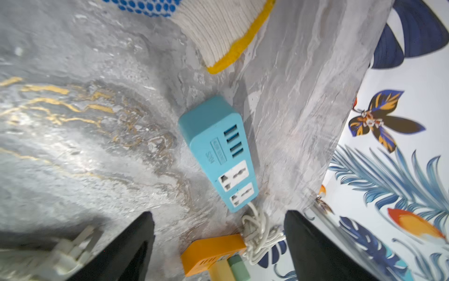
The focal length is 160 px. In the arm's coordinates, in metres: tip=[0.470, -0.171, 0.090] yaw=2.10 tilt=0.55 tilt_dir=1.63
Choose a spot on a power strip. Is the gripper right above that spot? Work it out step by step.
Power strip: at (214, 135)
Going straight down, the gripper lands at: (180, 138)
Gap right in the image ≈ 0.021 m
Gap up in the image ≈ 0.018 m
Image right, in the arm's axes = (cos(yaw), sin(yaw)) = (cos(2.10), sin(2.10)) = (-0.505, 0.863)
Image up, in the arm's axes = (-sin(yaw), cos(yaw)) = (-0.863, -0.505)
Move = gap right * image right + gap up * image up = 0.021 * (-0.505, 0.863) + 0.018 * (-0.863, -0.505) = (-0.026, 0.009) m
Goal = tip + move = (0.470, -0.171) + (-0.026, 0.009) = (0.444, -0.162) m
Length of the move = sqrt((-0.026)^2 + 0.009^2) = 0.028 m
Lined up (within 0.02 m)? 0.028 >= 0.02, so no
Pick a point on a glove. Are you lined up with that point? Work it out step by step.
Glove: at (219, 31)
Going straight down, the gripper lands at: (180, 138)
Gap right in the image ≈ 0.039 m
Gap up in the image ≈ 0.080 m
Image right, in the arm's axes = (cos(yaw), sin(yaw)) = (cos(2.10), sin(2.10)) = (-0.505, 0.863)
Image up, in the arm's axes = (-sin(yaw), cos(yaw)) = (-0.863, -0.505)
Move = gap right * image right + gap up * image up = 0.039 * (-0.505, 0.863) + 0.080 * (-0.863, -0.505) = (-0.089, -0.007) m
Goal = tip + move = (0.470, -0.171) + (-0.089, -0.007) = (0.381, -0.178) m
Length of the move = sqrt((-0.089)^2 + (-0.007)^2) = 0.089 m
Lined up (within 0.02 m)? 0.089 >= 0.02, so no
